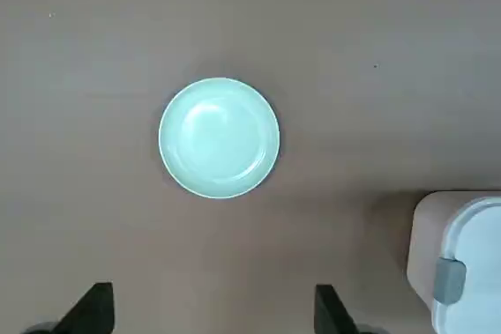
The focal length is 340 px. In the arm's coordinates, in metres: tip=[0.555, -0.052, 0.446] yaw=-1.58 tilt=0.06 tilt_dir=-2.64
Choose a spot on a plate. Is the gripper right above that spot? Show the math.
Plate: at (220, 129)
Spot straight below the gripper: (226, 163)
Error right in the picture: about -0.011 m
Error up in the picture: about 0.057 m
Picture right, in the arm's axes = (cos(yaw), sin(yaw)) = (cos(-1.58), sin(-1.58)) = (-0.009, -1.000)
Picture up, in the arm's axes = (-sin(yaw), cos(yaw)) = (1.000, -0.009)
Move = error right * picture right + error up * picture up = -0.011 * (-0.009, -1.000) + 0.057 * (1.000, -0.009) = (0.057, 0.010) m
Target = tip + move = (0.555, -0.052) + (0.057, 0.010) = (0.612, -0.042) m
Distance to move = sqrt(0.057^2 + 0.010^2) = 0.058 m
Lined up (within 0.02 m)? 0.058 >= 0.02, so no
